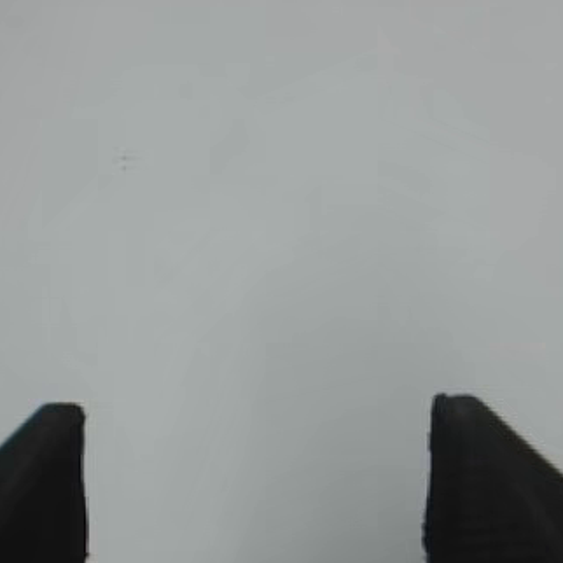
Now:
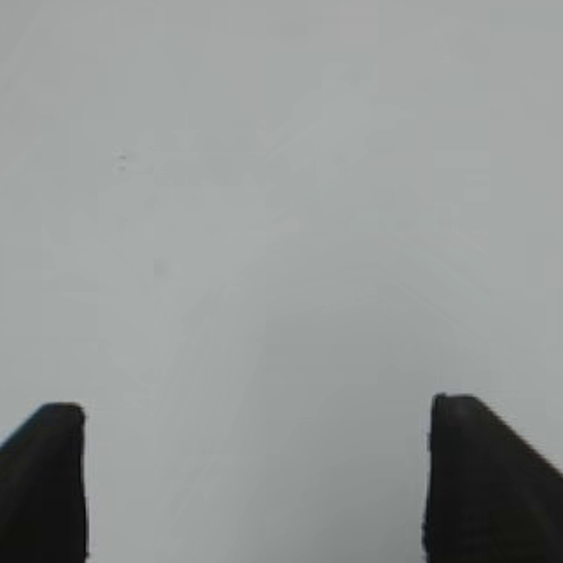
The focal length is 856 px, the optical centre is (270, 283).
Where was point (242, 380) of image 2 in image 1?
[243, 380]
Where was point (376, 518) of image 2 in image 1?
[378, 518]
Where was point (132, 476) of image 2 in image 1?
[133, 476]
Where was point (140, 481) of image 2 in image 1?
[142, 481]
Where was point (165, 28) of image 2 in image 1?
[166, 28]
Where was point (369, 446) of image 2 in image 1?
[371, 446]
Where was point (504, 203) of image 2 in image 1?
[505, 204]
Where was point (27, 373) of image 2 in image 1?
[28, 372]
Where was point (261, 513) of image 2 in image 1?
[263, 512]
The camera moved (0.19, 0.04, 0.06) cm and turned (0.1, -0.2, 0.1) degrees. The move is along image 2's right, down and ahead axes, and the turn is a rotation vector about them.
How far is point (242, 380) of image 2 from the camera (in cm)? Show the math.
In image 1: (243, 380)
Lens distortion: small
Corrected for the turn = (243, 380) rotated by (-0.1, 0.2, -0.1) degrees = (246, 382)
Shift in x = 246 - 242 = 4 px, too small to triangulate
Estimated depth ≈ 37.9 cm
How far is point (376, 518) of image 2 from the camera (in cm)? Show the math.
In image 1: (378, 518)
Lens distortion: small
Corrected for the turn = (378, 518) rotated by (-0.1, 0.2, -0.1) degrees = (382, 520)
Shift in x = 382 - 376 = 6 px, too small to triangulate
Estimated depth ≈ 34.1 cm
